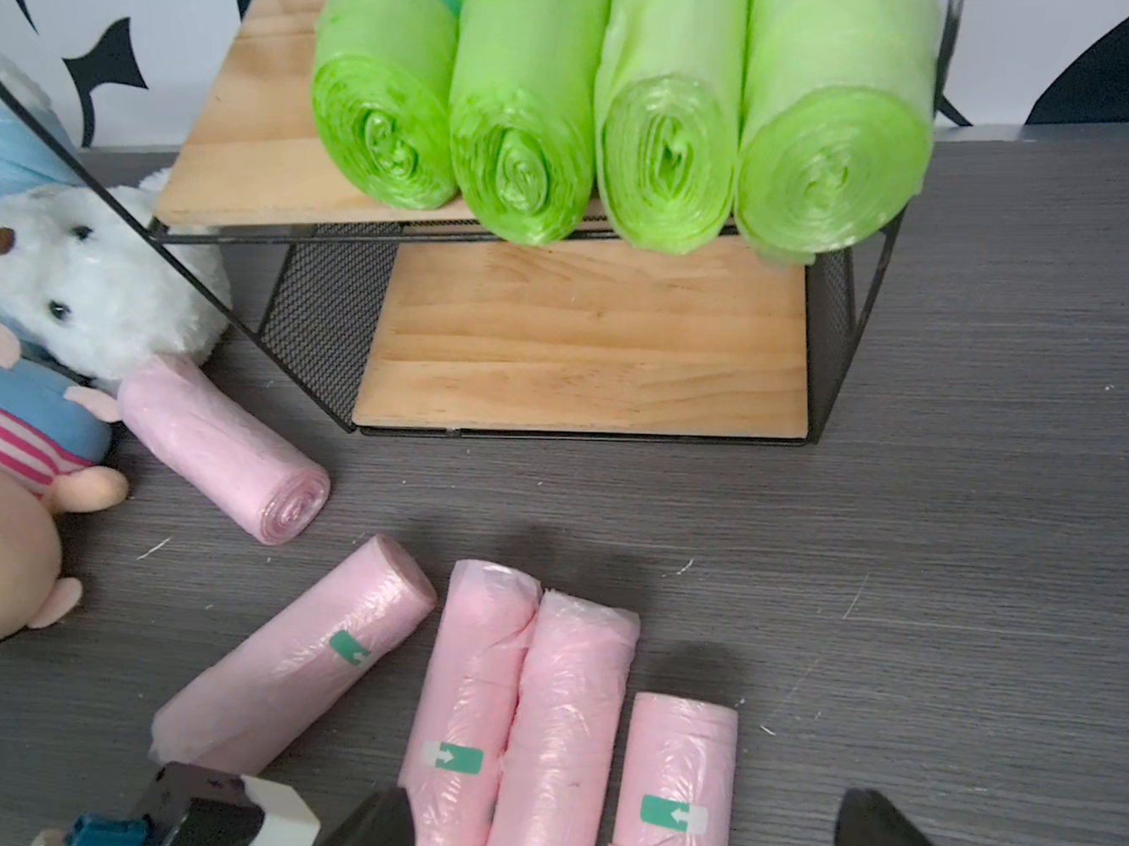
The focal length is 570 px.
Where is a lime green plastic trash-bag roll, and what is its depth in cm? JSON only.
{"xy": [678, 23], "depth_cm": 14.3}
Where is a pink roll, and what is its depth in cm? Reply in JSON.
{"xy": [248, 706], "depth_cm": 27.7}
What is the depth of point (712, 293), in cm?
35.8
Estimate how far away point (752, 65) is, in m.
0.154
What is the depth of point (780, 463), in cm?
33.1
